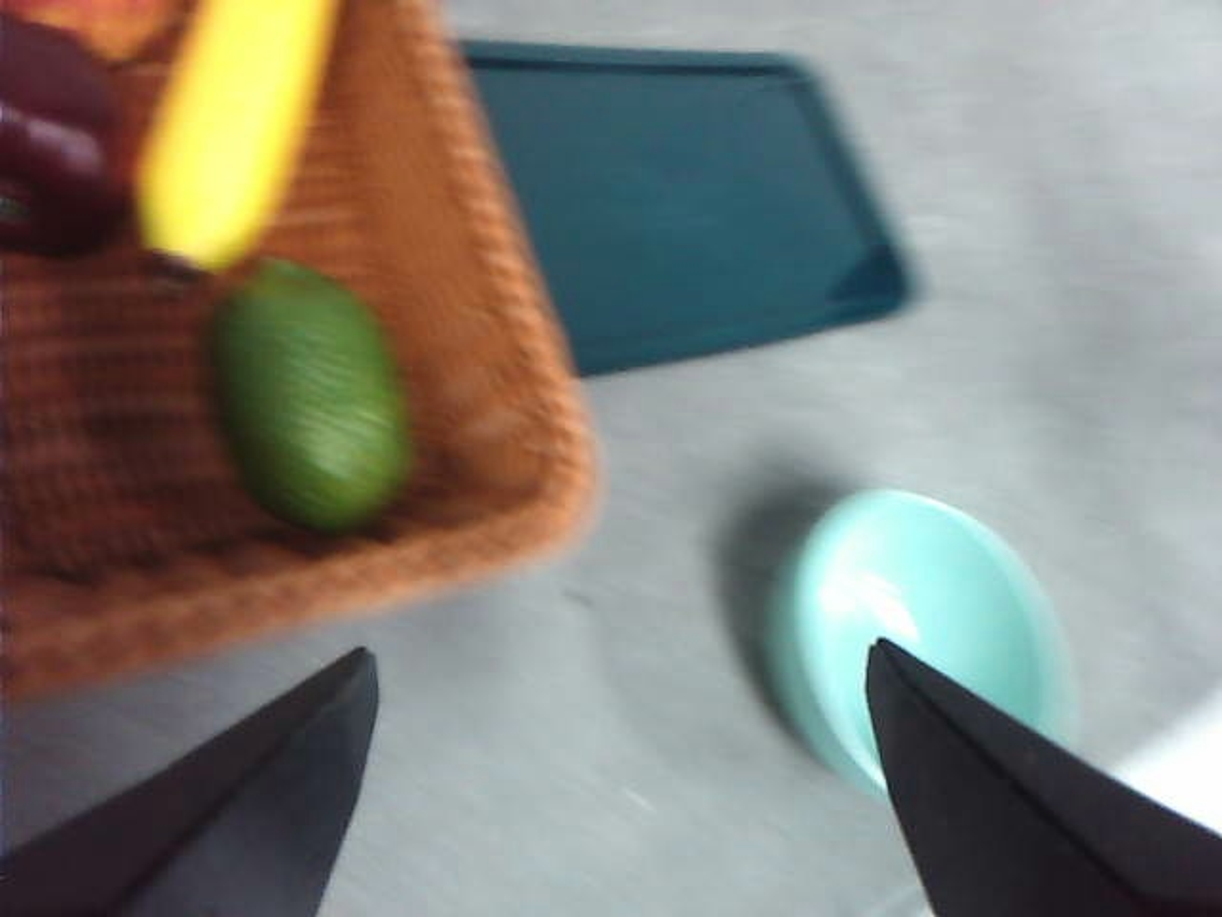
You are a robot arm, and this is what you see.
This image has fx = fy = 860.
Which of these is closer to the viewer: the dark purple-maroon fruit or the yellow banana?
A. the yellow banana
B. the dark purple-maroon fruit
B
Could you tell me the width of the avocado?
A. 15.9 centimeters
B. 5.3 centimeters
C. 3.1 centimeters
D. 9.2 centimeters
B
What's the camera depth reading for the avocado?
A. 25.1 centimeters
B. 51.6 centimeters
A
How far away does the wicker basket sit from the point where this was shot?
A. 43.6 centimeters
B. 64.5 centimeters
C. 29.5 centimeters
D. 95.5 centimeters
C
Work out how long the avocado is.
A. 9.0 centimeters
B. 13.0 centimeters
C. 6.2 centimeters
A
